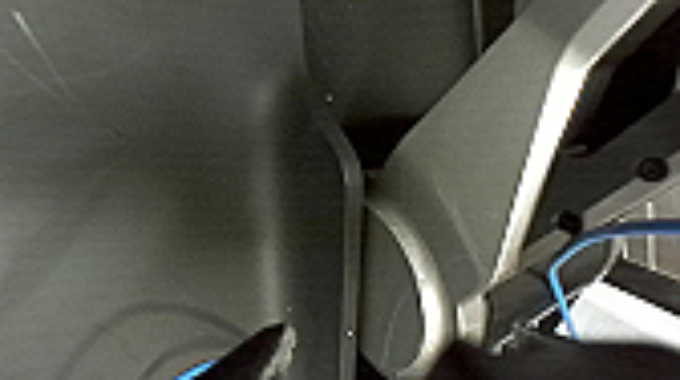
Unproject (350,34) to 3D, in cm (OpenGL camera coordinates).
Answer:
(1.0, 11.3, -24.8)

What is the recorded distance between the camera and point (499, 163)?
0.15 m

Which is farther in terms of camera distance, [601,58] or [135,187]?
[135,187]

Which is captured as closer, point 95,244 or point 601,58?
point 601,58

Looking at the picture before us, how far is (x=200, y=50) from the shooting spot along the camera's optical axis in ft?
0.55

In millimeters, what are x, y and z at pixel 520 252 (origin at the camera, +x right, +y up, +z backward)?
(81, -23, -159)

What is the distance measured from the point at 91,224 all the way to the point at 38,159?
0.03 m

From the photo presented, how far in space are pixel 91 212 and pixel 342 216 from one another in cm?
11.0

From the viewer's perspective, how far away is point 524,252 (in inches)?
6.29

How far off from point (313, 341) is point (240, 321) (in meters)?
0.05

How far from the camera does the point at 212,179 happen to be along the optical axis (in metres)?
0.18

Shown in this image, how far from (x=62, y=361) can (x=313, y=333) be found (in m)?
0.12

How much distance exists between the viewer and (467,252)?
0.16 metres

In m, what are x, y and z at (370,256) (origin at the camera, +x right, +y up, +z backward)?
(0.019, -0.031, -0.194)

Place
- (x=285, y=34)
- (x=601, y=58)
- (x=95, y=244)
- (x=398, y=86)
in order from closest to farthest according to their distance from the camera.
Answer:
(x=601, y=58) < (x=95, y=244) < (x=285, y=34) < (x=398, y=86)

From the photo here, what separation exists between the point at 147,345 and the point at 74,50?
0.14m

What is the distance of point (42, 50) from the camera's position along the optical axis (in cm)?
13.7

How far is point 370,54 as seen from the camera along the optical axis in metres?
0.26

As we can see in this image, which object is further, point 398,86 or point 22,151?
point 398,86

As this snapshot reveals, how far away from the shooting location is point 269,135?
18.5cm

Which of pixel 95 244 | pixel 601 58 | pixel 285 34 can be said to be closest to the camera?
pixel 601 58

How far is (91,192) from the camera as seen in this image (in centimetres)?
15.3

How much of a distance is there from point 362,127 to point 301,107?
90mm
